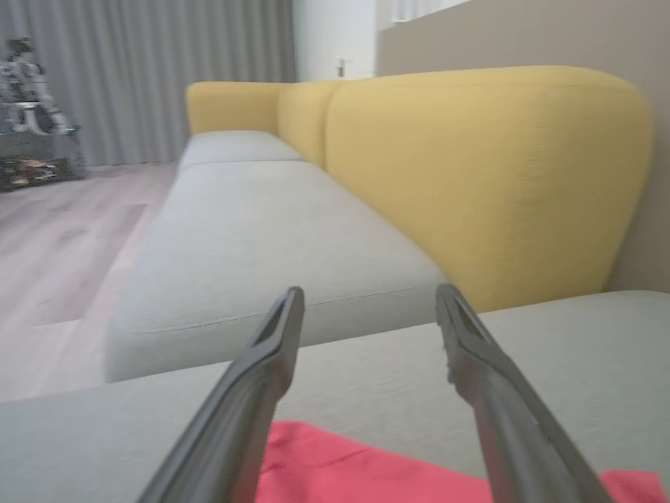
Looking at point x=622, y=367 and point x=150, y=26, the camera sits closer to point x=622, y=367.
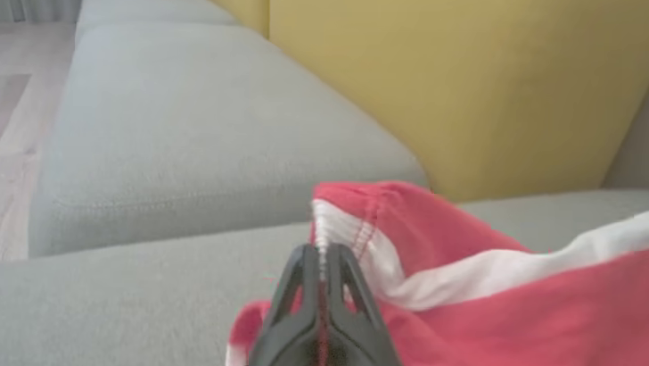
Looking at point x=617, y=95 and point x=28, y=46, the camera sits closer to point x=617, y=95.
